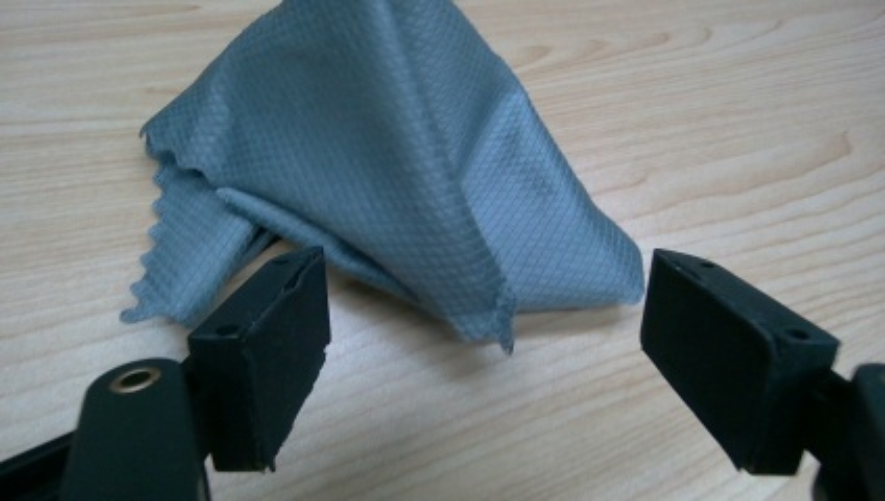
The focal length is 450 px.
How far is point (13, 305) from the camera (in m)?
0.132
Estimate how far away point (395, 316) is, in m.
0.147
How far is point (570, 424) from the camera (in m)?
0.136
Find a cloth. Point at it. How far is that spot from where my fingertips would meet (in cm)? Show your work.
Where the fingertips would meet: pixel (481, 281), depth ≈ 11.4 cm
Cloth: pixel (418, 157), depth ≈ 11.9 cm
Ahead = object depth - fingertip depth = 11.9 - 11.4 = 0.5 cm
Right of the fingertips ≈ -1.6 cm
Down from the fingertips ≈ -3.2 cm
Total distance = √(ahead² + right² + down²) = √(0.5² + (-1.6)² + (-3.2)²) = 3.6 cm
